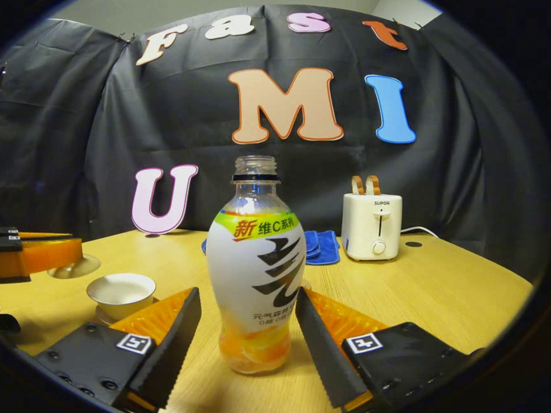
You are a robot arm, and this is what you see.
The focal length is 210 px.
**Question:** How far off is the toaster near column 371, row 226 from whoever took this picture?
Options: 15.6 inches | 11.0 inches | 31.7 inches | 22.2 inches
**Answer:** 15.6 inches

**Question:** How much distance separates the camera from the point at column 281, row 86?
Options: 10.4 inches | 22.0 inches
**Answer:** 22.0 inches

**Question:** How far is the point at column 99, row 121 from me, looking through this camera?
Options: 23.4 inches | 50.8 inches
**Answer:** 23.4 inches

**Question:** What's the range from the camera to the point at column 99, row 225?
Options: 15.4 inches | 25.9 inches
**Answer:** 25.9 inches

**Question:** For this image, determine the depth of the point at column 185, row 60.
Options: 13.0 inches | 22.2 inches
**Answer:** 22.2 inches

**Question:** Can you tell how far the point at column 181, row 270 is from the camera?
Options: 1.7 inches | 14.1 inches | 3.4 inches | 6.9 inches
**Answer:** 14.1 inches

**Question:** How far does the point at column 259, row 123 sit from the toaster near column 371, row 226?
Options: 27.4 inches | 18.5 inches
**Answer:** 18.5 inches

